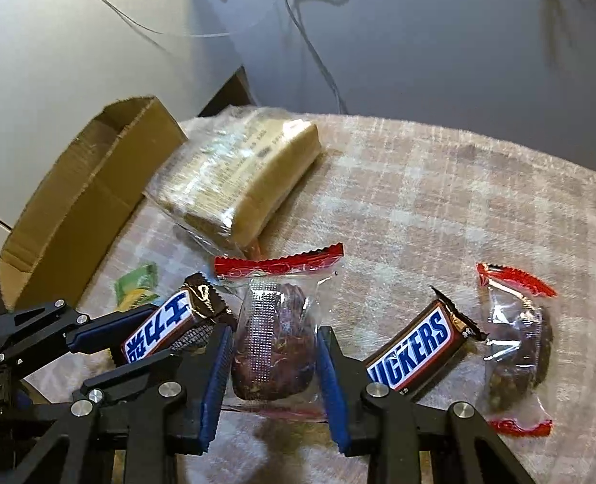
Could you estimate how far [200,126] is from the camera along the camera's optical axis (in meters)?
0.305

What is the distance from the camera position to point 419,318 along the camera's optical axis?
4.99 inches

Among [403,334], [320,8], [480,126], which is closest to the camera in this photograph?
[403,334]

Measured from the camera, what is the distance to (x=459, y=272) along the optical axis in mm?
148

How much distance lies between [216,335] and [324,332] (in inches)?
1.58

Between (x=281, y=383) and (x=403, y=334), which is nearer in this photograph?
(x=281, y=383)

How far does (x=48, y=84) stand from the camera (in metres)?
0.285

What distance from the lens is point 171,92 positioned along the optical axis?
51.2 centimetres

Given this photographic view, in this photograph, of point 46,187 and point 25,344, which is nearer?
point 25,344

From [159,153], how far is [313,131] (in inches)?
6.52

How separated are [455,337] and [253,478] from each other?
0.411 ft

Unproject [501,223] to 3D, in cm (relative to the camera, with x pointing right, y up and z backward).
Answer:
(12.7, 1.3, -15.2)

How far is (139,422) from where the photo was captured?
0.182ft

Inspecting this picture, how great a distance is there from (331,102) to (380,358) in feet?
2.292

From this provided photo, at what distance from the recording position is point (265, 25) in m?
0.540

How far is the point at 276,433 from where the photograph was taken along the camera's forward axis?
0.132m

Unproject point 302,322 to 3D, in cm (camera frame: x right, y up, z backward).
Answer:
(0.2, -2.9, -10.3)

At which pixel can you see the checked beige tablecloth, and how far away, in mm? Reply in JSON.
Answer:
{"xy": [436, 205], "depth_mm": 172}
